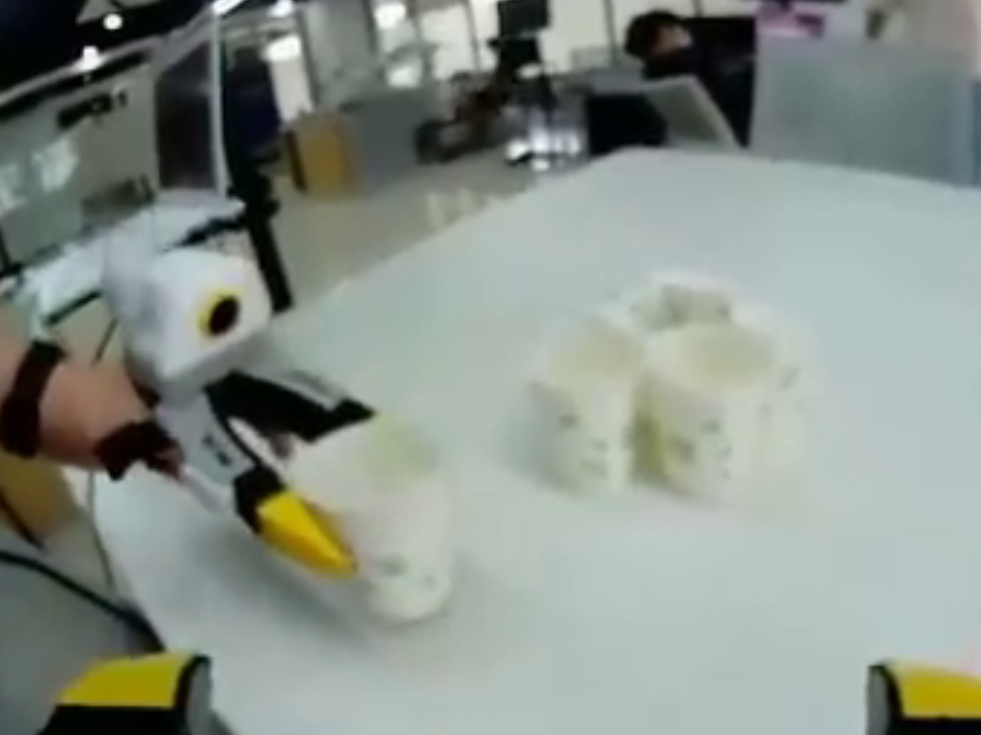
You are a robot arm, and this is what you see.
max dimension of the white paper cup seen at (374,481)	10.2 centimetres.
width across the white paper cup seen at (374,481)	5.3 centimetres.
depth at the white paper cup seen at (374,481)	27.6 centimetres.
